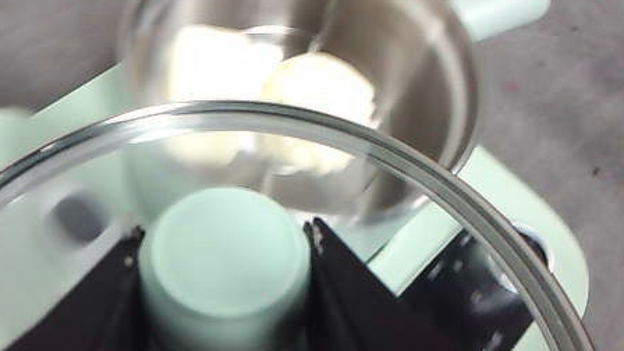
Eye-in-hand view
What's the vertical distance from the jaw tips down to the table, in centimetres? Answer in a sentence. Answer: The tips are 23.3 cm up.
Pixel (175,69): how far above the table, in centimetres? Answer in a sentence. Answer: Its height is 11.4 cm.
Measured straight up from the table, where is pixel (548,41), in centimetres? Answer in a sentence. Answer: Its height is 0.0 cm.
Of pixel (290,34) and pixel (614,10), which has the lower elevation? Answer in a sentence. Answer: It's pixel (614,10).
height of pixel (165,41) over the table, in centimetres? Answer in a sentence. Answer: It's 12.3 cm up.
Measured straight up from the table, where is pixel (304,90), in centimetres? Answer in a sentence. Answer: Its height is 10.3 cm.
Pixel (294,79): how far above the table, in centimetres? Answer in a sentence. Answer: It's 10.1 cm up.
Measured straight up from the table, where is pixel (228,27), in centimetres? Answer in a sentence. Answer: Its height is 10.9 cm.
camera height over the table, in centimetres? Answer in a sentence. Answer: It's 35.1 cm up.
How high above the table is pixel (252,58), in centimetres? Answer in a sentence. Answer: It's 10.2 cm up.
